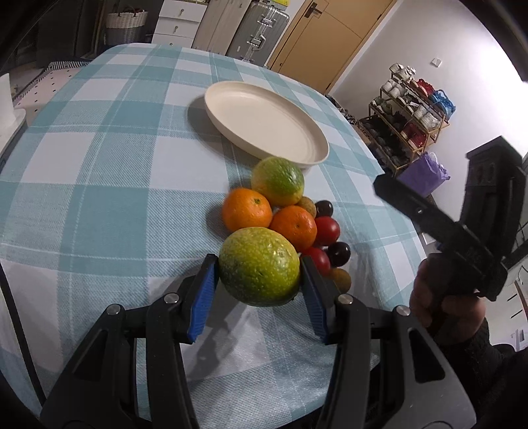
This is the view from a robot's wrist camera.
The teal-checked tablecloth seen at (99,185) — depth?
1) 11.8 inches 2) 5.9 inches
2
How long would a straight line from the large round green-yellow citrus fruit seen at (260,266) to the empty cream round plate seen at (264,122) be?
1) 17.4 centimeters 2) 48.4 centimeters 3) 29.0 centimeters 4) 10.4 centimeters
3
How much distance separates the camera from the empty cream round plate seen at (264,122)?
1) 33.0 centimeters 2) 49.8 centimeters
1
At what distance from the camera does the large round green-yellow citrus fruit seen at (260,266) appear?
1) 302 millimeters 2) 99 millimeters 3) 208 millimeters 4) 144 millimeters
2
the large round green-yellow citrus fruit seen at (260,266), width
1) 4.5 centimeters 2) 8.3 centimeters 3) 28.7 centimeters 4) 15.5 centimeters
1
